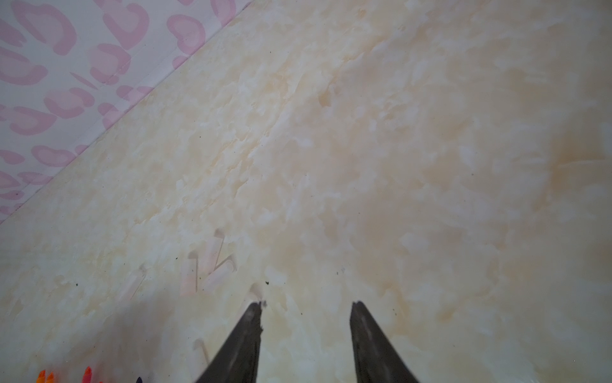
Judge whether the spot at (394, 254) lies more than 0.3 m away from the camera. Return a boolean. False
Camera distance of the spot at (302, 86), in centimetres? Maybe 26.4 cm.
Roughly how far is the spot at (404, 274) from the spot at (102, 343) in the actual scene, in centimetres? They're about 37.1 cm apart.
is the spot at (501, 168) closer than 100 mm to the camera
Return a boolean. False
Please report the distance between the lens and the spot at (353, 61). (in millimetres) It's about 247 mm away.
